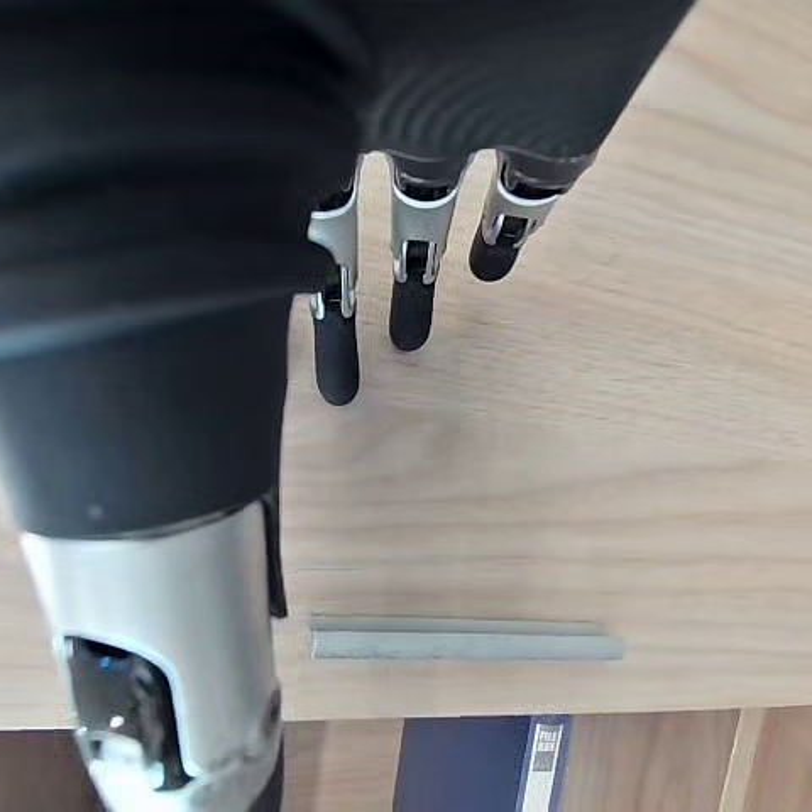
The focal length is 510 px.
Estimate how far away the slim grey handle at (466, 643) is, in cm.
19.1
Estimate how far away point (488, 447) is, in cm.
20.8
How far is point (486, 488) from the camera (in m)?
0.208
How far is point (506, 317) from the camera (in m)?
0.207
